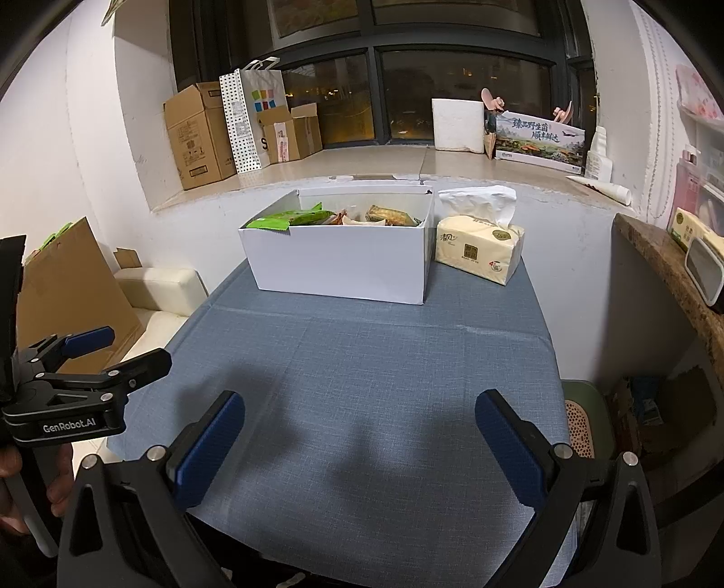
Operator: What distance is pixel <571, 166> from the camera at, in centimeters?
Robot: 57.5 cm
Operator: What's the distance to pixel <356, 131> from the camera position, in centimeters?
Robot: 94.8 cm
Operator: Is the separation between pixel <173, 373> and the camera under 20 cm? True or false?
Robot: False
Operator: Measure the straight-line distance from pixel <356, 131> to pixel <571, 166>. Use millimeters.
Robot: 809 mm
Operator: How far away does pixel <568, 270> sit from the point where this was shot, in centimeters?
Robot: 51.6 cm
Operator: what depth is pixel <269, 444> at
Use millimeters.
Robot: 254 mm
